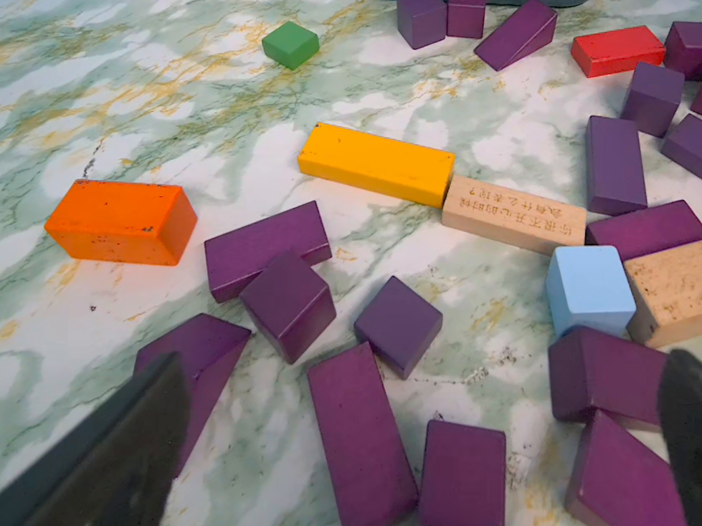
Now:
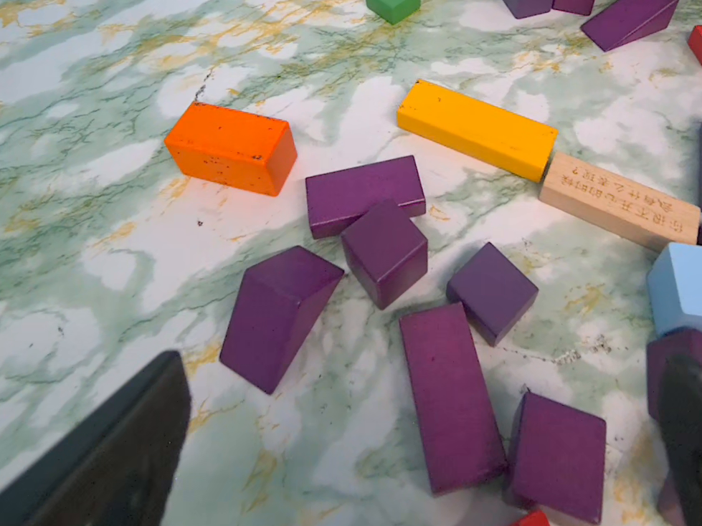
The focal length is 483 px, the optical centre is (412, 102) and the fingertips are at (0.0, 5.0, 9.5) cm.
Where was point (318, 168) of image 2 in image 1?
[219, 228]
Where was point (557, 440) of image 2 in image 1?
[459, 461]
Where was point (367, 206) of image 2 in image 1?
[267, 261]
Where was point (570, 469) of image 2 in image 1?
[473, 488]
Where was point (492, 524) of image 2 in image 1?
out of view
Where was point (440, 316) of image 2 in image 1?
[348, 359]
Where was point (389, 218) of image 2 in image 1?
[288, 270]
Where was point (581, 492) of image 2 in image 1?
[484, 509]
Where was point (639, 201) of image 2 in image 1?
[532, 211]
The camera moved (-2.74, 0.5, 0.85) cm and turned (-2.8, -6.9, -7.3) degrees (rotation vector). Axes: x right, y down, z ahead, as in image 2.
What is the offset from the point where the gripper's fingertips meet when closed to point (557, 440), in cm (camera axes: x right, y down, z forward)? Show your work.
Same point in image 1: (459, 461)
Lens distortion: small
With the camera's turn undone = (459, 461) rotated by (2.8, 6.9, 7.3) degrees = (472, 437)
Disparity in x = 472 - 557 = -85 px
Pixels from centre = 472 - 412 = 60 px
Depth = (focal length * move right - pixels from centre * move ahead) / disparity = (483 * (-2.74) - 60 * 0.85) / (-85) = (-1323.42 - 51) / (-85) = -1374.42 / (-85) = 16.2 cm
Right of the camera: about 4.8 cm
Down from the camera: about 10.7 cm
From the fingertips = (right, down, depth) - fingertips = (4.8, 10.7, 16.2) - (0.0, 5.0, 9.5) = (4.8, 5.7, 6.7) cm
If I closed now, would that point be between the fingertips? no
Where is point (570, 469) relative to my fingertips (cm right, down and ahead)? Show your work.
Same point in image 1: (473, 488)
Lens distortion: small
With the camera's turn undone = (473, 488) rotated by (2.8, 6.9, 7.3) degrees = (482, 465)
Disparity in x = 482 - 570 = -88 px
Pixels from centre = 482 - 412 = 70 px
Depth = (focal length * move right - pixels from centre * move ahead) / disparity = (483 * (-2.74) - 70 * 0.85) / (-88) = (-1323.42 - 59.5) / (-88) = -1382.92 / (-88) = 15.7 cm
Right of the camera: about 5.1 cm
Down from the camera: about 11.2 cm
From the fingertips = (right, down, depth) - fingertips = (5.1, 11.2, 15.7) - (0.0, 5.0, 9.5) = (5.1, 6.2, 6.2) cm
If I closed now, would that point be between the fingertips? no
